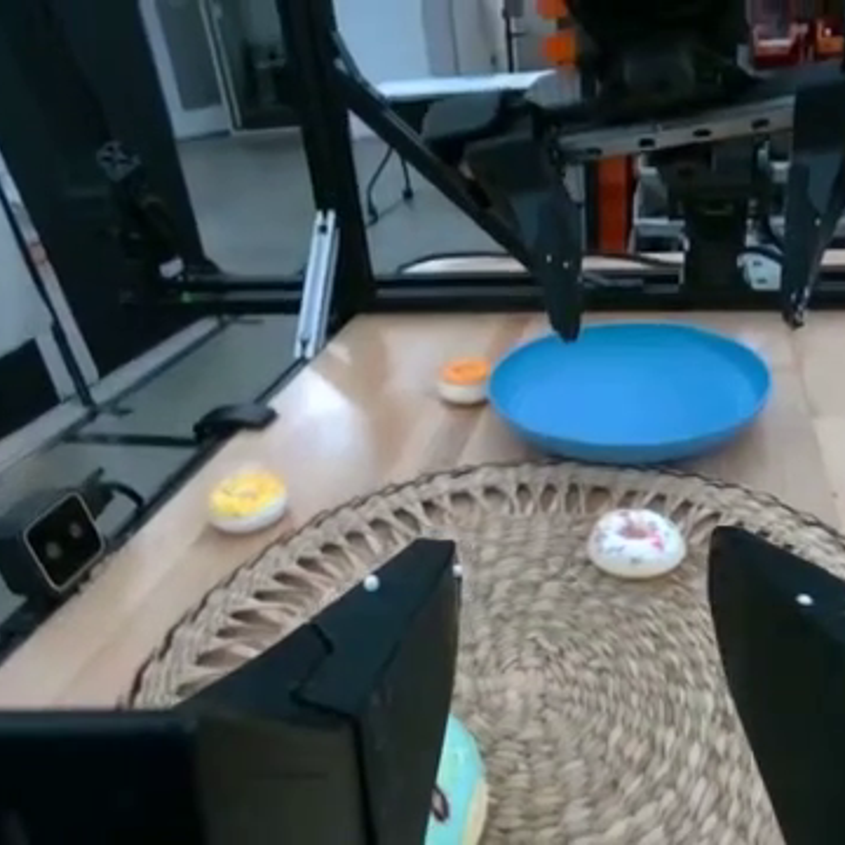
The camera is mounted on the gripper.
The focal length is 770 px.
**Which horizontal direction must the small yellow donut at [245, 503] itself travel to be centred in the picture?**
Right.

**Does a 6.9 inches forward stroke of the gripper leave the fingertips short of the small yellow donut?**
Yes.

